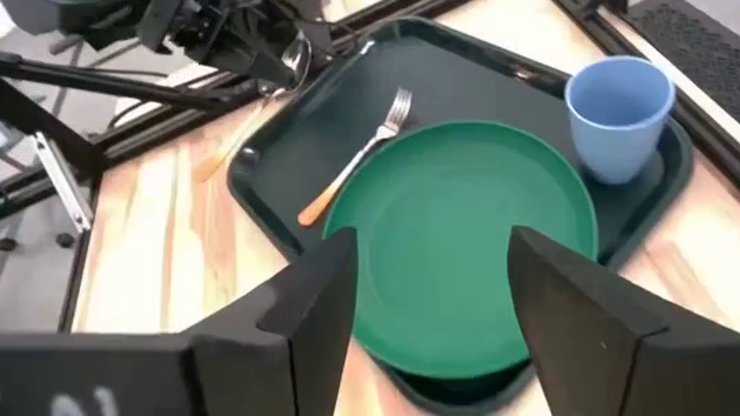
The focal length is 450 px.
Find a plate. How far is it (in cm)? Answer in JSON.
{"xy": [466, 179], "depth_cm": 47.0}
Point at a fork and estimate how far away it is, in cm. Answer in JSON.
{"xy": [383, 128], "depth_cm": 55.3}
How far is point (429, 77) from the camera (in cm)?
58.3
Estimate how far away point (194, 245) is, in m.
0.55
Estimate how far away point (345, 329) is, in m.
0.09
